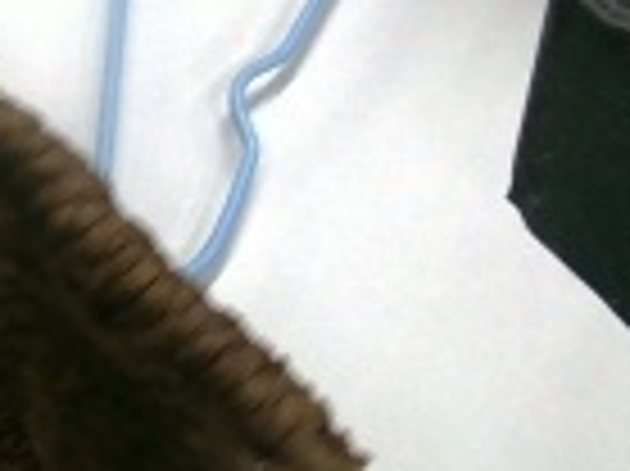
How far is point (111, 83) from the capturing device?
0.272 metres

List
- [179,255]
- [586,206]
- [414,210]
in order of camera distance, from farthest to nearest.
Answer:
[414,210]
[179,255]
[586,206]

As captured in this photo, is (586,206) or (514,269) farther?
(514,269)

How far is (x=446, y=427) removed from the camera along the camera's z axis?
256 mm

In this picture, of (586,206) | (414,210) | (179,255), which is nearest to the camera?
(586,206)

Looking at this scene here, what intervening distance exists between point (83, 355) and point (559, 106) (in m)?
0.075

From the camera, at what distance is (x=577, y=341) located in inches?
11.01

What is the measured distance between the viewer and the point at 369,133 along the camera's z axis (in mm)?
291

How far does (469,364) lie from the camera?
0.266m

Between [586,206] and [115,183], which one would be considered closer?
[586,206]

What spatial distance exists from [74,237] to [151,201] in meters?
0.141

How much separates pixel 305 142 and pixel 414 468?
91 mm

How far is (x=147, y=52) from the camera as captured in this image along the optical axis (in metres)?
0.282

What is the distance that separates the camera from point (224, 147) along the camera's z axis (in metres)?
0.274

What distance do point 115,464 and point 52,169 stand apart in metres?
0.065

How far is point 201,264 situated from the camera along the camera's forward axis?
0.834 ft

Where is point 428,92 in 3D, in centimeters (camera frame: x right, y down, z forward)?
(3.2, -4.3, 30.5)

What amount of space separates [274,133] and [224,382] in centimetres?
17.2

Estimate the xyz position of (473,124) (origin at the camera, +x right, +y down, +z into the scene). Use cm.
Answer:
(4.5, -3.3, 30.4)

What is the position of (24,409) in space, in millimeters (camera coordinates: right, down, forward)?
(-56, 34, 188)

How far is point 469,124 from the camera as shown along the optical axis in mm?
304

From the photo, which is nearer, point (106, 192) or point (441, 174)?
point (106, 192)

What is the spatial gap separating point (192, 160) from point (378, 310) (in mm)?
62
